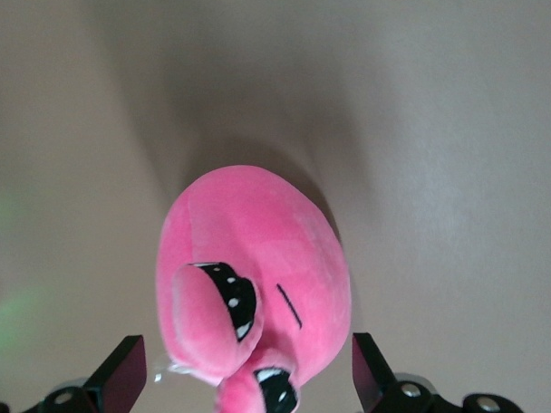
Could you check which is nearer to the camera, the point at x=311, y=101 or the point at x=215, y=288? The point at x=215, y=288.
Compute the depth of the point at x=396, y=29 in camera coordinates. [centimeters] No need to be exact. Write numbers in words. Twenty-eight centimetres.
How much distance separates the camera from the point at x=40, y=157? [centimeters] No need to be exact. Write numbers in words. Forty-one centimetres.
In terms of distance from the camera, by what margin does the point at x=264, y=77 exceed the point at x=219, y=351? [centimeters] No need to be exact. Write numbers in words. Sixteen centimetres.
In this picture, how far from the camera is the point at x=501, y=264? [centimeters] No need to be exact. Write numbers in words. Thirty centimetres.
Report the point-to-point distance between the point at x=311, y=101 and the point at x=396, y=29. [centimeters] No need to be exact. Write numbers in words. Nine centimetres.
